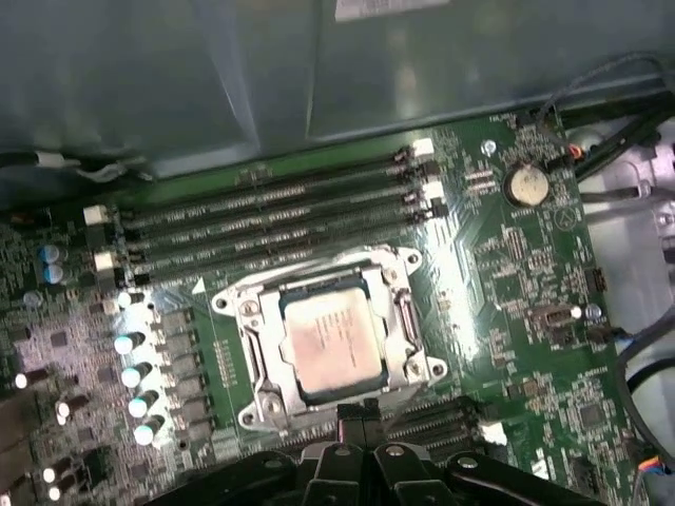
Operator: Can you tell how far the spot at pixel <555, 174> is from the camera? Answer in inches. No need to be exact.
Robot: 9 inches from the camera.
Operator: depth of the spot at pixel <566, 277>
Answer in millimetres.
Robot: The depth is 215 millimetres.
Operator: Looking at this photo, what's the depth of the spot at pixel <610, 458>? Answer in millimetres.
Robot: I'd estimate 214 millimetres.
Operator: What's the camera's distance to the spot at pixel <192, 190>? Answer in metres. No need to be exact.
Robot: 0.20 metres.
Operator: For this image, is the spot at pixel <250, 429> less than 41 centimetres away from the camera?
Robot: Yes.
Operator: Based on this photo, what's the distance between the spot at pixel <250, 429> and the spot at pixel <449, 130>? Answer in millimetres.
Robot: Close to 176 millimetres.
